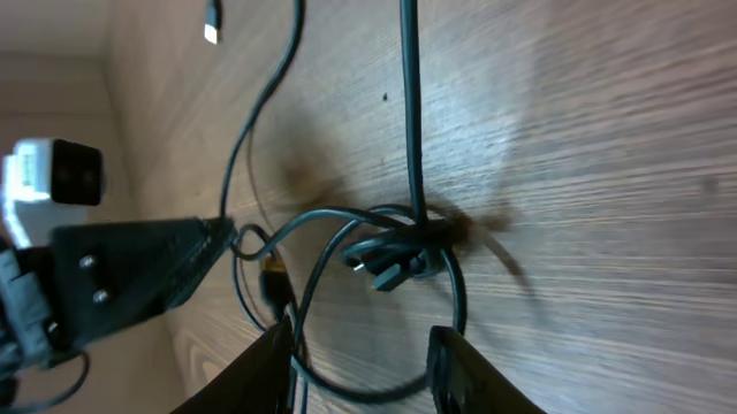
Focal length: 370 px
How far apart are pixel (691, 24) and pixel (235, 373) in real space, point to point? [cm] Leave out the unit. 15
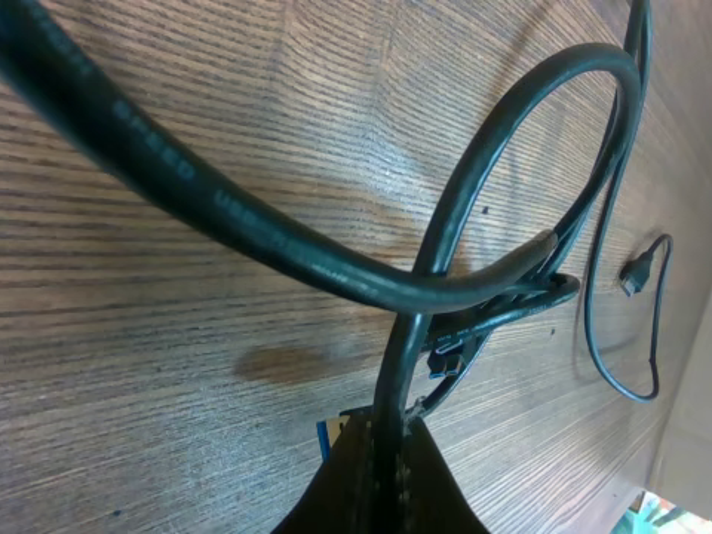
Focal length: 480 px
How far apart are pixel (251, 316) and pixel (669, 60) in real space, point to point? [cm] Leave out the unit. 36
